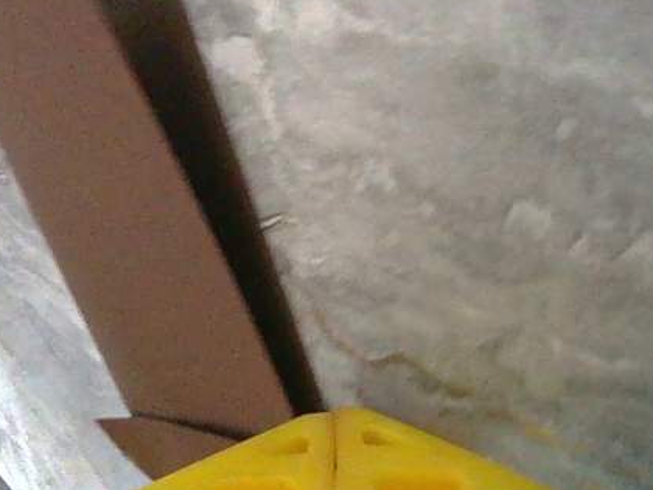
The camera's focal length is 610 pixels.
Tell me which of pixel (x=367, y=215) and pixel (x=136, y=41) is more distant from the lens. pixel (x=136, y=41)
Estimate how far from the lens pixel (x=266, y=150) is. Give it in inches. 3.7
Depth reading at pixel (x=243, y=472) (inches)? 2.9
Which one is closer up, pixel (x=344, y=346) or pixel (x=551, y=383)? pixel (x=551, y=383)
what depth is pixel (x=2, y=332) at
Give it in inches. 12.5
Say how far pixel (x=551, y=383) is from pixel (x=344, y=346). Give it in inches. 1.4
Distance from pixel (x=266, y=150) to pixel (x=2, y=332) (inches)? 11.0
